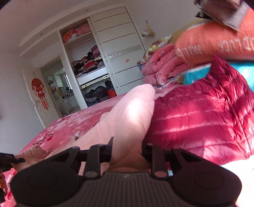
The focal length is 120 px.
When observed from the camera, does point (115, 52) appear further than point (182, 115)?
Yes

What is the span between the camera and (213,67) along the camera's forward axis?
10.77 inches

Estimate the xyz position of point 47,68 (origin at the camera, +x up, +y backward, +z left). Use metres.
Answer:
(1.268, -2.772, 2.349)

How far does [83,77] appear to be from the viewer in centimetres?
233.7

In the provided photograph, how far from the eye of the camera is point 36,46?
192.9cm

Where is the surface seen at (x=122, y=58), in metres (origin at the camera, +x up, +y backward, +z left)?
(1.078, -2.274, 0.092)

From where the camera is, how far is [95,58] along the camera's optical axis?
2331 mm

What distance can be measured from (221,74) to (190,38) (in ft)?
0.73

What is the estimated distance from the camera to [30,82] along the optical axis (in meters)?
2.04

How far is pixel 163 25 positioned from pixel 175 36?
39.9cm

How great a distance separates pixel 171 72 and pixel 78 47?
241.2 cm

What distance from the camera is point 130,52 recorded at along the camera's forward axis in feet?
7.39

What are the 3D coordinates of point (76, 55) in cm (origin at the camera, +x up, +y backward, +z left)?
(134.4, -245.2, 120.2)

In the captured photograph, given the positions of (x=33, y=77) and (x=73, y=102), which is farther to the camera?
(x=73, y=102)

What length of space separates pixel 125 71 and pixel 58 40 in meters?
2.01

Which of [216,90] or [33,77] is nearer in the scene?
[216,90]

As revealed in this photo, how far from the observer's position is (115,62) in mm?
2287

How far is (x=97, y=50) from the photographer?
7.504ft

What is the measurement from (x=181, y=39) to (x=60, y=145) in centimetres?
84.6

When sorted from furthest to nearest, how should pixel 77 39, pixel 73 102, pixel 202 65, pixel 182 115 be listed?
1. pixel 73 102
2. pixel 77 39
3. pixel 202 65
4. pixel 182 115

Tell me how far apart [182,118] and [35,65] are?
361.8cm

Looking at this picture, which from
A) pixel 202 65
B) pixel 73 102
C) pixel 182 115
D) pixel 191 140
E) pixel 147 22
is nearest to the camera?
pixel 191 140

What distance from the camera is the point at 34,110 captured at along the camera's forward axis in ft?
6.71
